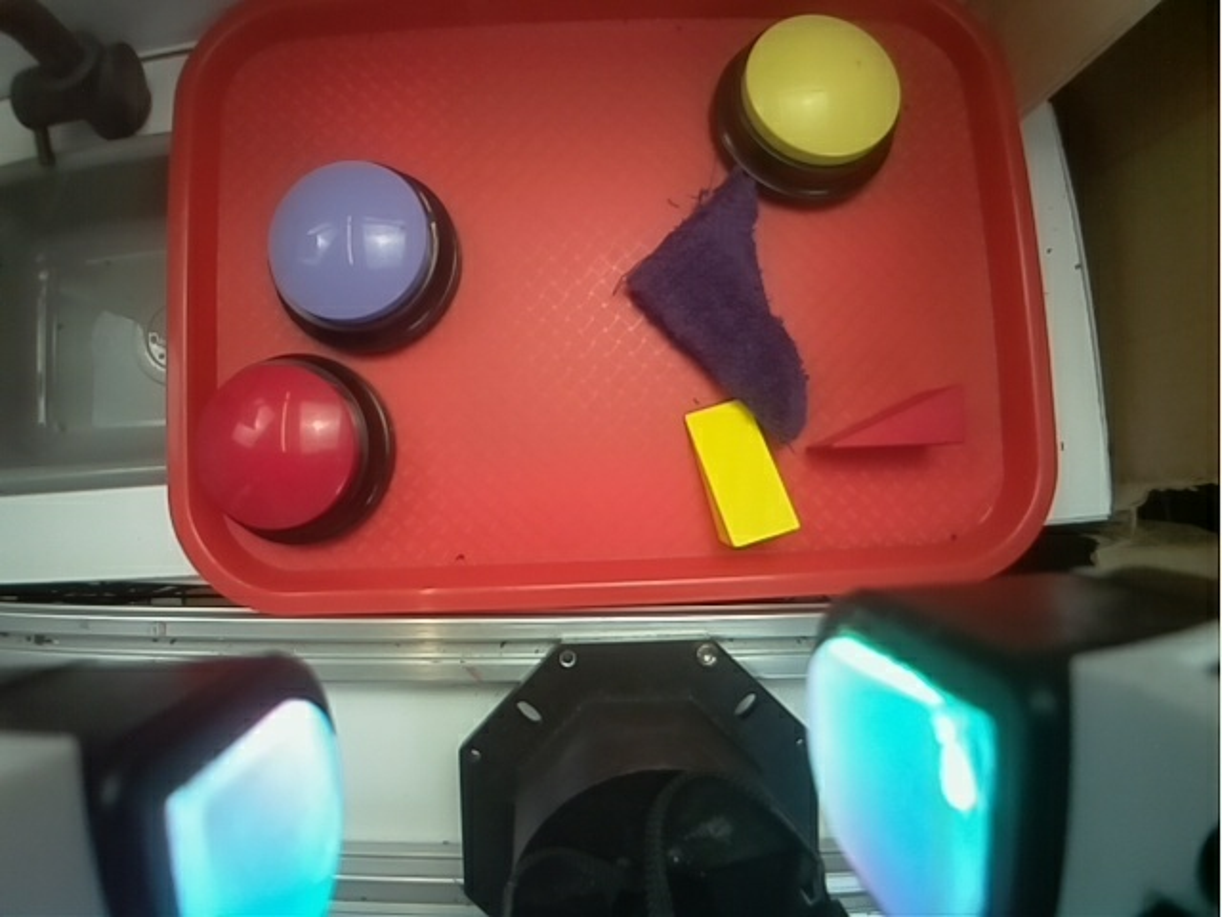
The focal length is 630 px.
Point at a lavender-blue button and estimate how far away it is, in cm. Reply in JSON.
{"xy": [358, 243], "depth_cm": 25.7}
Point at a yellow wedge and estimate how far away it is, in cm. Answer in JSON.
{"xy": [737, 472], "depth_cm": 27.6}
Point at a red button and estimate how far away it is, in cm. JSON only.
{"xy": [283, 444], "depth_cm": 25.4}
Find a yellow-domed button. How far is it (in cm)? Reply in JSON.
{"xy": [816, 94], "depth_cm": 26.1}
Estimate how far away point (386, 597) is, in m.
0.275
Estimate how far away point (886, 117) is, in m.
0.263
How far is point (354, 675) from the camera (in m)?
0.284
